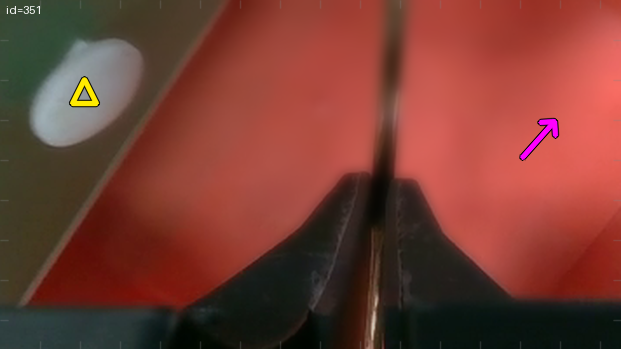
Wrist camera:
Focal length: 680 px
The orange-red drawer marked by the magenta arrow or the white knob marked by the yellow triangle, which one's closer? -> the white knob
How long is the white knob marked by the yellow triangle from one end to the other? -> 21 millimetres
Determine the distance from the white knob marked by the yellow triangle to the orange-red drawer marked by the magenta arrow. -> 142 millimetres
